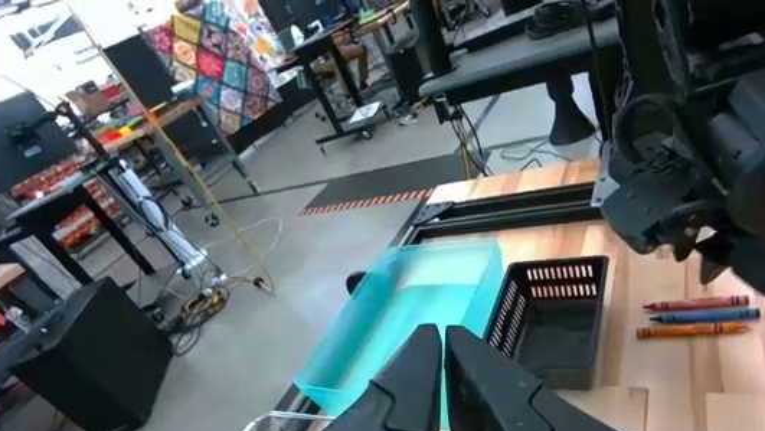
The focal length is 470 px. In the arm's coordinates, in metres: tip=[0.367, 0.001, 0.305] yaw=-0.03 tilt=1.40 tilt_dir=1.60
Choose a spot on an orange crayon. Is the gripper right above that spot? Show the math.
Orange crayon: at (708, 329)
Spot straight below the gripper: below the image
Gap right in the image ≈ 0.185 m
Gap up in the image ≈ 0.261 m
Image right, in the arm's axes = (cos(yaw), sin(yaw)) = (cos(-0.03), sin(-0.03)) = (1.000, -0.030)
Image up, in the arm's axes = (-sin(yaw), cos(yaw)) = (0.030, 1.000)
Move = gap right × image right + gap up × image up = 0.185 × (1.000, -0.030) + 0.261 × (0.030, 1.000) = (0.193, 0.255) m
Goal = tip + move = (0.367, 0.001) + (0.193, 0.255) = (0.560, 0.256) m
Length of the move = √(0.193² + 0.255²) = 0.320 m
Lined up (within 0.02 m)? 0.320 ≥ 0.02, so no
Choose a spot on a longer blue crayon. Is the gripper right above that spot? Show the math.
Longer blue crayon: at (734, 314)
Spot straight below the gripper: below the image
Gap right in the image ≈ 0.213 m
Gap up in the image ≈ 0.268 m
Image right, in the arm's axes = (cos(yaw), sin(yaw)) = (cos(-0.03), sin(-0.03)) = (1.000, -0.030)
Image up, in the arm's axes = (-sin(yaw), cos(yaw)) = (0.030, 1.000)
Move = gap right × image right + gap up × image up = 0.213 × (1.000, -0.030) + 0.268 × (0.030, 1.000) = (0.221, 0.262) m
Goal = tip + move = (0.367, 0.001) + (0.221, 0.262) = (0.588, 0.263) m
Length of the move = √(0.221² + 0.262²) = 0.343 m
Lined up (within 0.02 m)? 0.343 ≥ 0.02, so no
